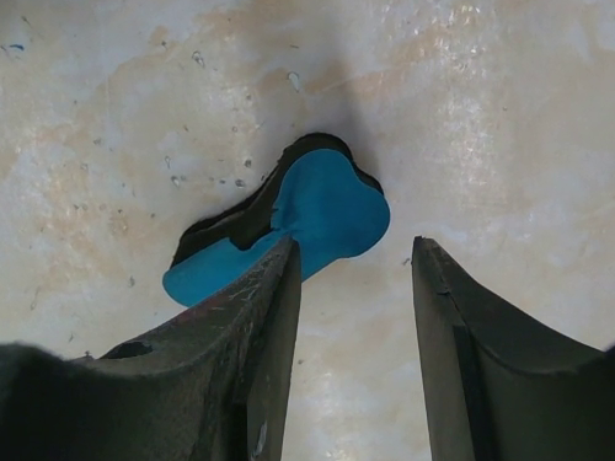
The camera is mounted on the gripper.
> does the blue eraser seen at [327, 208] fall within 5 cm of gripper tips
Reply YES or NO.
YES
